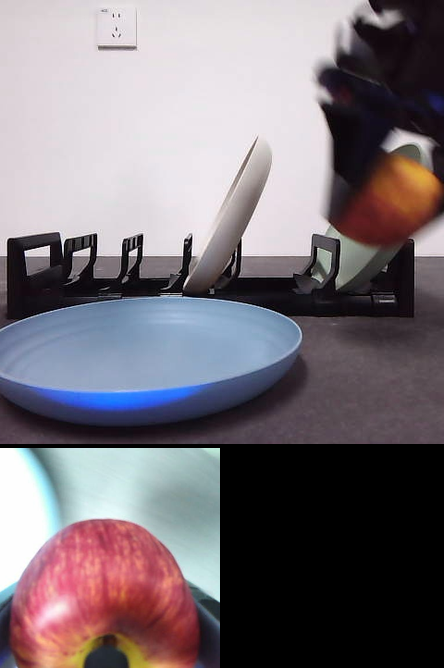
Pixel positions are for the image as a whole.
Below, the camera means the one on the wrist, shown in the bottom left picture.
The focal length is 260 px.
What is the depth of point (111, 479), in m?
0.220
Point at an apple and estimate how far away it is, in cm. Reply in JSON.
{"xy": [103, 593], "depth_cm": 7.4}
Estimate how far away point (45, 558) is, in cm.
8.5
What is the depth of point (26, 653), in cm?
7.9
